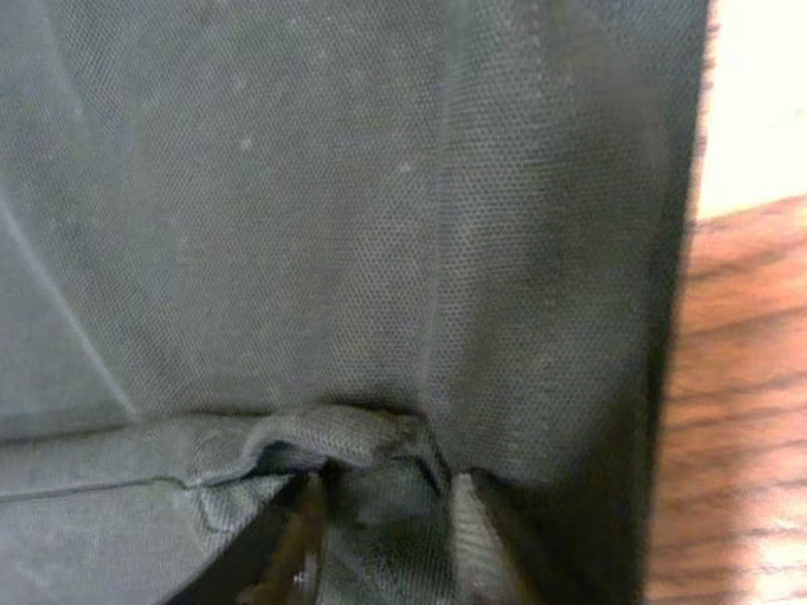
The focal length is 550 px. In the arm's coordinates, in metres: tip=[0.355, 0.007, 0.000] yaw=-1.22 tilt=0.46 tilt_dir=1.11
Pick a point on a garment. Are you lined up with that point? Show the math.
Garment: at (266, 234)
Spot straight below the gripper: (393, 490)
Gap right in the image ≈ -0.029 m
Gap up in the image ≈ 0.046 m
Image right, in the arm's axes = (cos(yaw), sin(yaw)) = (cos(-1.22), sin(-1.22)) = (0.344, -0.939)
Image up, in the arm's axes = (-sin(yaw), cos(yaw)) = (0.939, 0.344)
Move = gap right · image right + gap up · image up = -0.029 · (0.344, -0.939) + 0.046 · (0.939, 0.344) = (0.033, 0.043) m
Goal = tip + move = (0.355, 0.007) + (0.033, 0.043) = (0.388, 0.050) m
Length of the move = √(0.033² + 0.043²) = 0.054 m
Lined up (within 0.02 m)? 0.054 ≥ 0.02, so no
